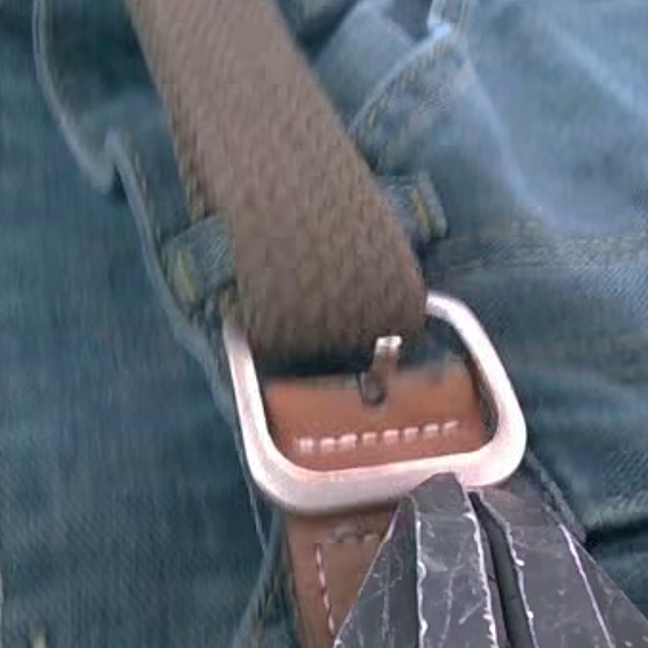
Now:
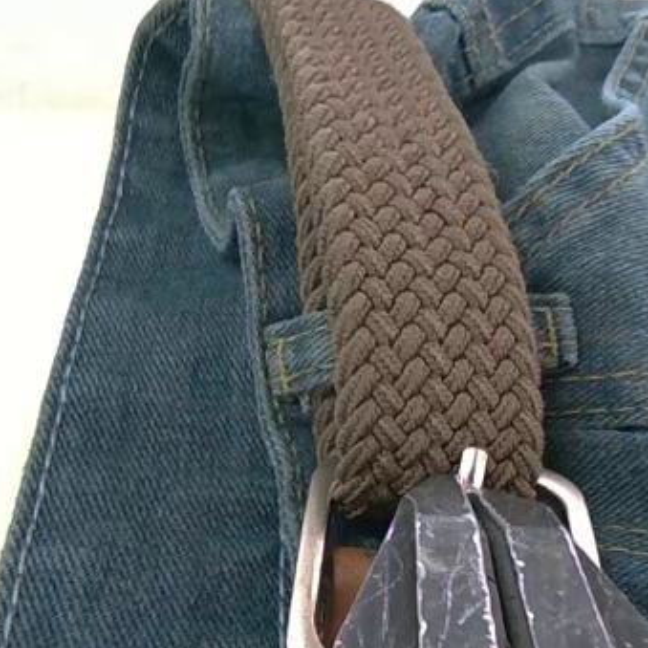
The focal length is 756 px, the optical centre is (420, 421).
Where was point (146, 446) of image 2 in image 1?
[84, 346]
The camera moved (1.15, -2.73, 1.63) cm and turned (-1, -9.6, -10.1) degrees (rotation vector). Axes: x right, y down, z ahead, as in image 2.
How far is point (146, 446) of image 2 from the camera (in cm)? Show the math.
Match in image 1: (84, 346)
Lens distortion: small
With the camera's turn undone = (84, 346) rotated by (1, 9.6, 10.1) degrees = (243, 293)
Disparity in y = 293 - 446 = -153 px
Pixels from centre = 293 - 421 = -128 px
Depth = (focal length * move down - pixels from centre * move ahead) / disparity = (756 * (-2.73) - (-128) * 1.63) / (-153) = (-2063.88 - (-208.64)) / (-153) = -1855.24 / (-153) = 12.1 cm
